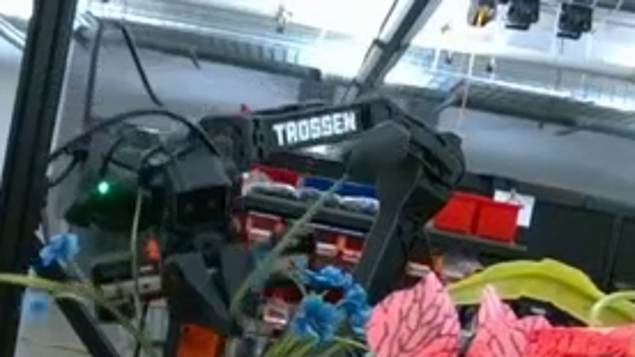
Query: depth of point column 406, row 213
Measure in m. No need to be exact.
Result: The camera is 0.78m from point column 406, row 213.
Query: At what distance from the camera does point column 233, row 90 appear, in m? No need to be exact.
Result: 5.01m.
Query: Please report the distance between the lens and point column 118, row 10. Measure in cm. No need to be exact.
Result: 481cm.
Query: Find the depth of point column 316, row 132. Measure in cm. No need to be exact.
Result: It's 73cm away.
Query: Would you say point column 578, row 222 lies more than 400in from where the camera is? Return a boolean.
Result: false
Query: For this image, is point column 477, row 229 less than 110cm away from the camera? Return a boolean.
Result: false
